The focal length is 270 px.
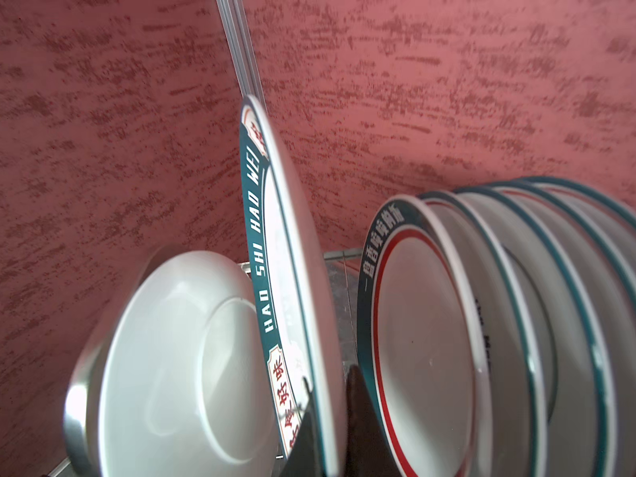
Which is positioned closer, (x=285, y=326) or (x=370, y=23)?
(x=285, y=326)

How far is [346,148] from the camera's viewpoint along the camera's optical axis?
1.703ft

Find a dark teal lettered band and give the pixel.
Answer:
[257,253]

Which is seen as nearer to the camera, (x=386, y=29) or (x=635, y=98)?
(x=635, y=98)

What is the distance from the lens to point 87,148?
42.1cm

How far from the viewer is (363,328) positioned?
283 millimetres

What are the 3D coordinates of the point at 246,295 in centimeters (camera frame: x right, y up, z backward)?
(-5.9, -4.5, -23.0)

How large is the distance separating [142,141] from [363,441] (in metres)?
0.55

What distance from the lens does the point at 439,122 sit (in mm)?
379

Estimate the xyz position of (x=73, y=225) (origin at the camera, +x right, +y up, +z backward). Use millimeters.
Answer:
(-377, 19, -440)

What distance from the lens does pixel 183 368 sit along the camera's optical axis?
0.18 meters

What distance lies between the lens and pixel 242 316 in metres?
0.22

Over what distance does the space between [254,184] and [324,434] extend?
0.412ft

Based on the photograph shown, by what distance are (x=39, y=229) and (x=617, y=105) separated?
735mm

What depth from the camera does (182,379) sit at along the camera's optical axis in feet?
0.59

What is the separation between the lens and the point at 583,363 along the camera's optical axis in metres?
0.10

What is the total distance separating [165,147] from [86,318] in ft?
1.03
